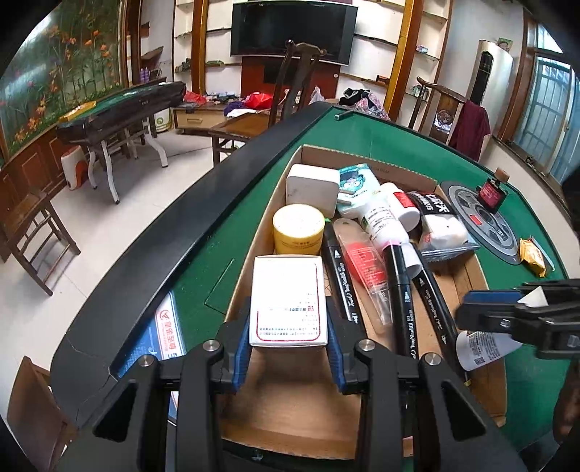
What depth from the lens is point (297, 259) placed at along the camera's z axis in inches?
4.39

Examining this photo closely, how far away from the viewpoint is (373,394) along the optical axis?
0.170 feet

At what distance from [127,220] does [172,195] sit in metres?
0.385

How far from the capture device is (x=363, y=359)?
0.229ft

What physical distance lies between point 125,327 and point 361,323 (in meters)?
0.167

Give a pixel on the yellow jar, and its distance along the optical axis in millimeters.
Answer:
[298, 229], 164 millimeters

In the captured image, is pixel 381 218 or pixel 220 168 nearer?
pixel 381 218

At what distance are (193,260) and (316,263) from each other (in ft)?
0.386

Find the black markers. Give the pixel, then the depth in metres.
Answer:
(343, 276), 0.161 metres

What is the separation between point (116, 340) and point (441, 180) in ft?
1.761

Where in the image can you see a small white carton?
(288,300)

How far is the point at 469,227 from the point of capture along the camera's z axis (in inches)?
10.50

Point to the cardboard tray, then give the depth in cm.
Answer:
(377, 163), 26.3 cm

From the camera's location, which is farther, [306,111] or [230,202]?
[306,111]

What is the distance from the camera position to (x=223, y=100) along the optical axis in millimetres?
2075

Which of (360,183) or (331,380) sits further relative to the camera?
(360,183)

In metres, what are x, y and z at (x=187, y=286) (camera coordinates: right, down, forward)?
(-0.081, 0.033, 0.161)

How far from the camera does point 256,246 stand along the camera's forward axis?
0.153 m

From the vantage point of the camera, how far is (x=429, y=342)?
14.1 cm

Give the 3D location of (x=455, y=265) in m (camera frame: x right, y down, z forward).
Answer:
(0.180, 0.023, 0.191)

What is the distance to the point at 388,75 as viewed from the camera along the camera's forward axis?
5.096 feet
